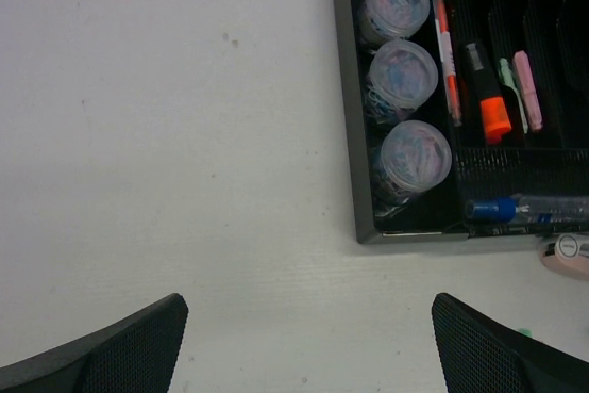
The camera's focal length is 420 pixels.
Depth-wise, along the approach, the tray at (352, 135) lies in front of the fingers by 0.25 meters.
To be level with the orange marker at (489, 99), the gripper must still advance 0.29 meters.
